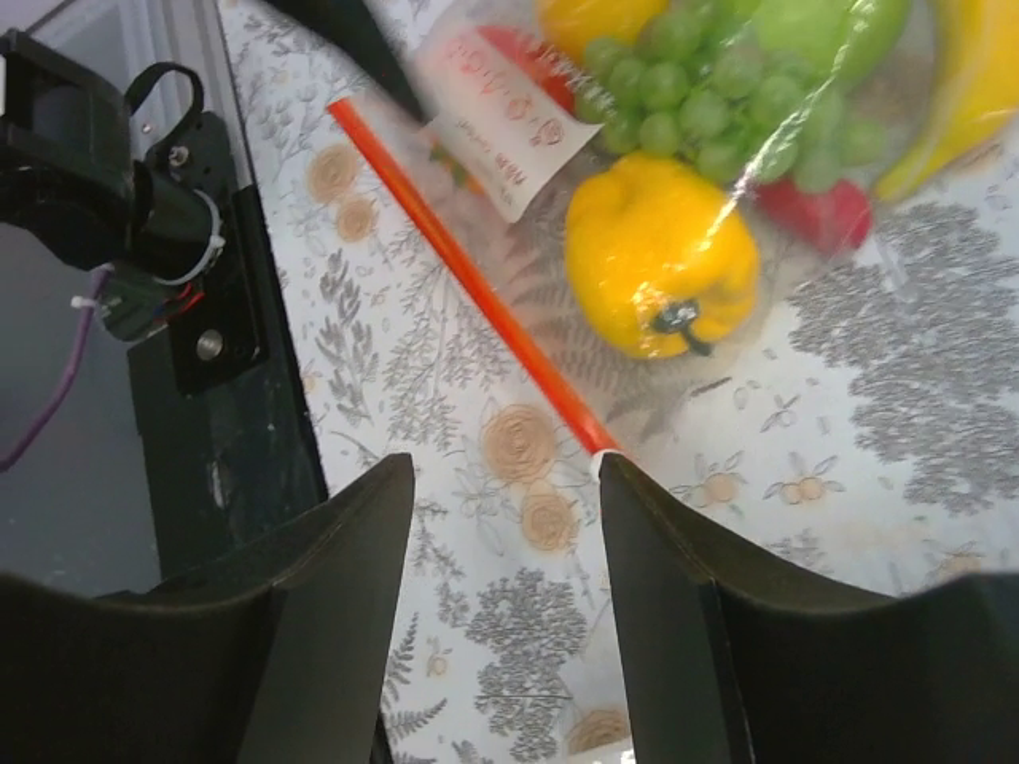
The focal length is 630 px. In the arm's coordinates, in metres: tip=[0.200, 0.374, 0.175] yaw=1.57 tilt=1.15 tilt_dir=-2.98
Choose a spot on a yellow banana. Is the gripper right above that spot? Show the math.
Yellow banana: pixel (978, 31)
Going straight down, the gripper lands at: (623, 508)
Gap right in the picture ≈ 0.151 m
Gap up in the picture ≈ 0.167 m
Picture right, in the arm's axes = (cos(yaw), sin(yaw)) = (cos(1.57), sin(1.57)) = (0.001, 1.000)
Picture up, in the arm's axes = (-sin(yaw), cos(yaw)) = (-1.000, 0.001)
Move = gap right × picture right + gap up × picture up = 0.151 × (0.001, 1.000) + 0.167 × (-1.000, 0.001) = (-0.167, 0.151) m
Target = tip + move = (0.200, 0.374) + (-0.167, 0.151) = (0.033, 0.525) m
Distance to move = √((-0.167)² + 0.151²) = 0.225 m
Lined up (within 0.02 m)? 0.225 ≥ 0.02, so no
